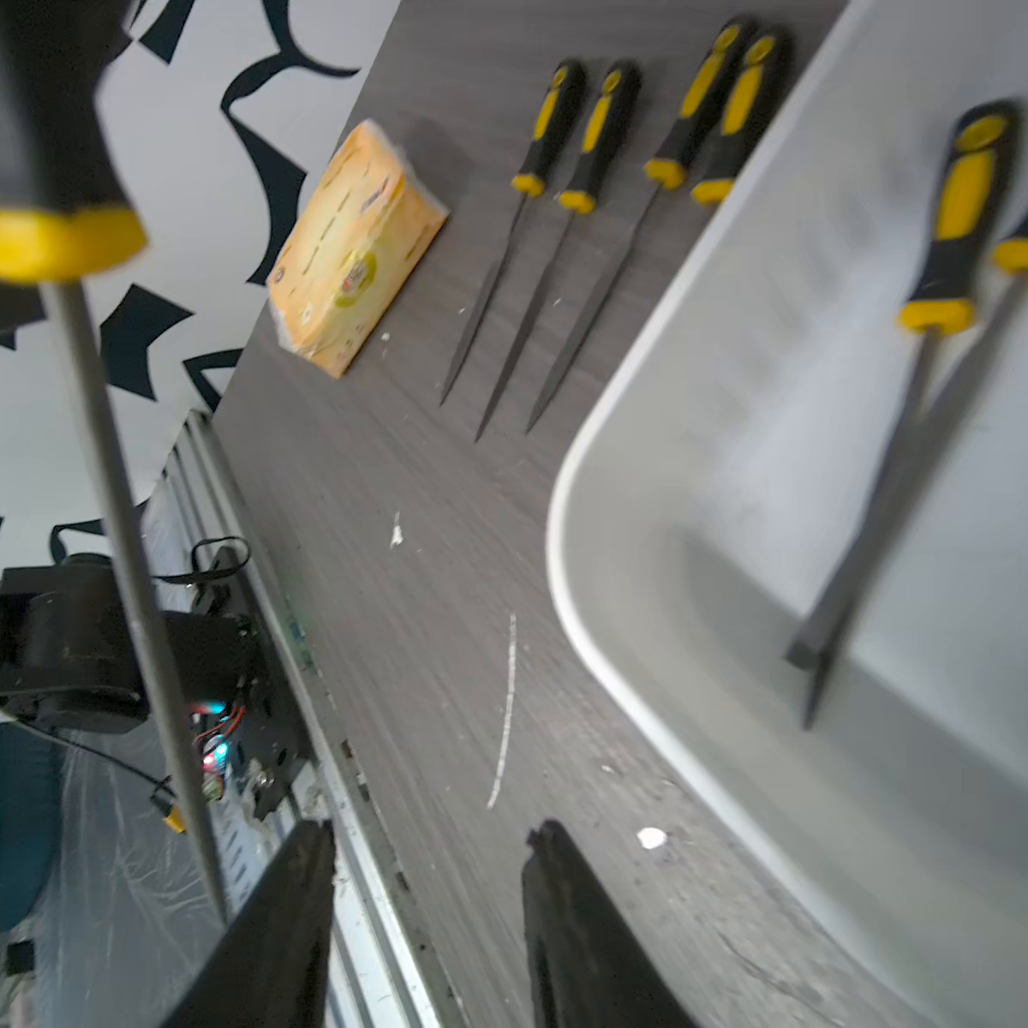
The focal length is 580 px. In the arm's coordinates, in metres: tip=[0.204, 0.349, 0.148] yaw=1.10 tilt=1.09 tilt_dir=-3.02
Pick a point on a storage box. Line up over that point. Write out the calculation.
Storage box: pixel (651, 364)
Where the gripper would land: (743, 807)
Gap right in the image ≈ 0.017 m (as if seen from straight overhead; perspective puts the point's pixel left of the landing spot)
Gap up in the image ≈ 0.112 m
Image right, in the arm's axes = (cos(yaw), sin(yaw)) = (cos(1.10), sin(1.10)) = (0.454, 0.891)
Image up, in the arm's axes = (-sin(yaw), cos(yaw)) = (-0.891, 0.454)
Move = gap right × image right + gap up × image up = 0.017 × (0.454, 0.891) + 0.112 × (-0.891, 0.454) = (-0.092, 0.066) m
Target = tip + move = (0.204, 0.349) + (-0.092, 0.066) = (0.112, 0.415) m
Length of the move = √((-0.092)² + 0.066²) = 0.113 m
Lined up already (within 0.02 m)? 0.113 ≥ 0.02, so no
